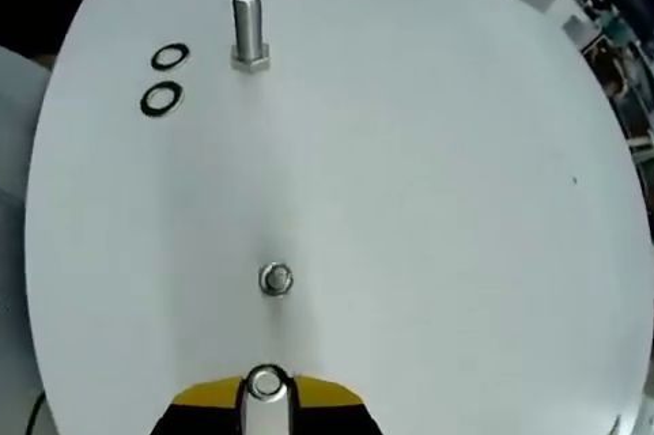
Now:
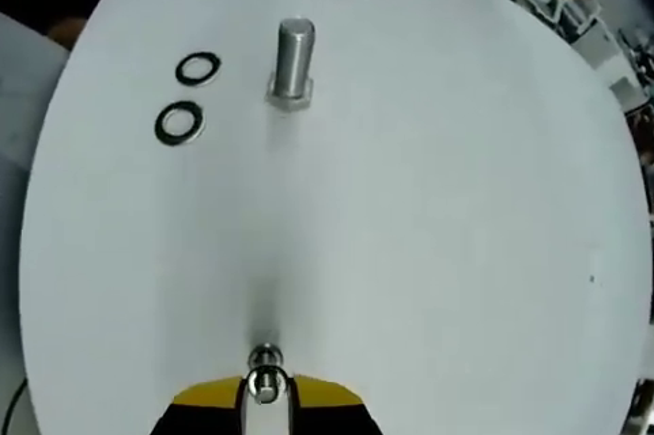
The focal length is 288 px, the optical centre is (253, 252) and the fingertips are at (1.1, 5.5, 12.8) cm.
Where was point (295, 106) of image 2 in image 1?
[258, 67]
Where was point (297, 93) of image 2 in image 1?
[256, 54]
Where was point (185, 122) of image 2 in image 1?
[166, 97]
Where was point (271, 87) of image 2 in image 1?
[234, 56]
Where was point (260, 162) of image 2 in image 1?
[235, 120]
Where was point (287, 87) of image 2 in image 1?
[248, 51]
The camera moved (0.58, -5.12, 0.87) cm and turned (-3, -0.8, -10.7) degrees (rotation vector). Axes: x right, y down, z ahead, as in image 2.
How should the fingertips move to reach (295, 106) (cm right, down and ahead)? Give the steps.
Match in image 1: (258, 67)
Lens distortion: too large to triangulate
Depth by eye ≈ 17.0 cm
Right of the camera ≈ 2.7 cm
Down from the camera ≈ -9.6 cm
Offset = (right, down, depth) − fingertips = (2.7, -9.6, 17.0) − (1.1, 5.5, 12.8) = (1.6, -15.1, 4.2) cm
Between the fingers? no
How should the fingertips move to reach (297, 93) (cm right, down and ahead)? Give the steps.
Match in image 1: (256, 54)
Lens distortion: too large to triangulate
Depth by eye ≈ 16.1 cm
Right of the camera ≈ 2.7 cm
Down from the camera ≈ -10.1 cm
Offset = (right, down, depth) − fingertips = (2.7, -10.1, 16.1) − (1.1, 5.5, 12.8) = (1.6, -15.6, 3.3) cm
Between the fingers? no
